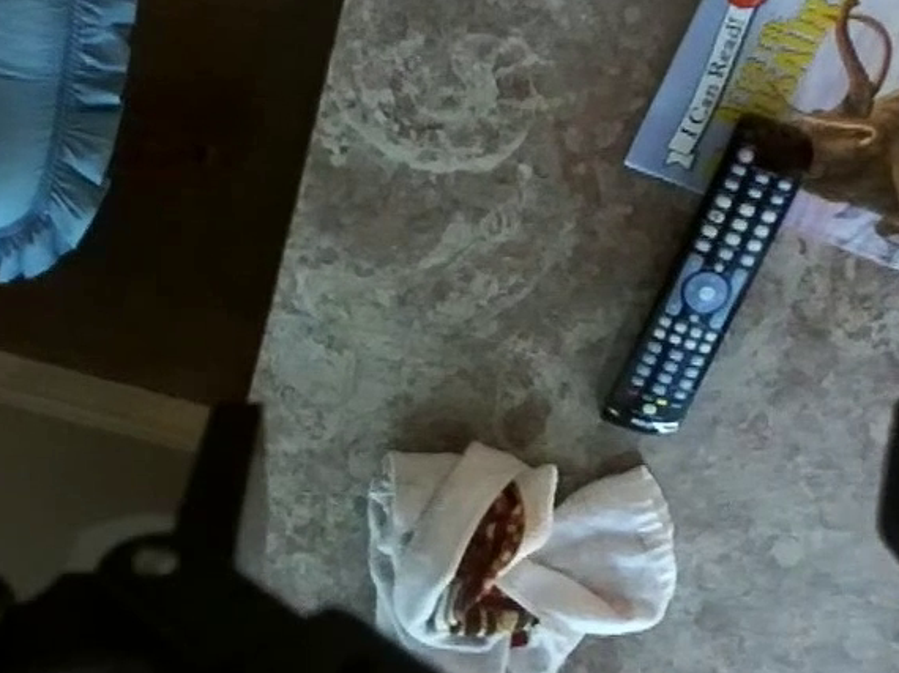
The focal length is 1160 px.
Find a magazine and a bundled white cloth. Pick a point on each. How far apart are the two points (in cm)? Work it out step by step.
Magazine: pixel (879, 109), depth ≈ 65.5 cm
Bundled white cloth: pixel (611, 552), depth ≈ 76.9 cm
Difference across the image ≈ 30.5 cm
Depth difference = 76.9 − 65.5 = 11.4 cm
Total distance = √(difference across the image² + depth difference²) = √(30.5² + 11.4²) = 32.6 cm
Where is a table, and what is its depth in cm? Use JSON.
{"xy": [436, 235], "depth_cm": 72.0}
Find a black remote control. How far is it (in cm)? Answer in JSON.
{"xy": [705, 284], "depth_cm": 67.9}
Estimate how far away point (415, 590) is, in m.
0.75
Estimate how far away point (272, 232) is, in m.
1.37
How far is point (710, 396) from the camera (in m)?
0.74
